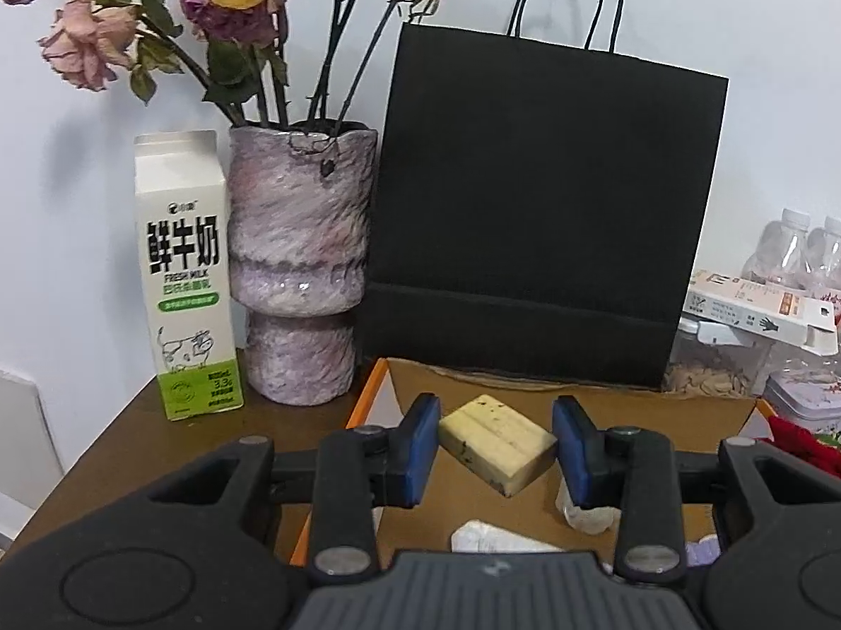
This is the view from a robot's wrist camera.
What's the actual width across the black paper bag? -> I'd say 25.1 cm.
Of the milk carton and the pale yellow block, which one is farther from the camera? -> My answer is the milk carton.
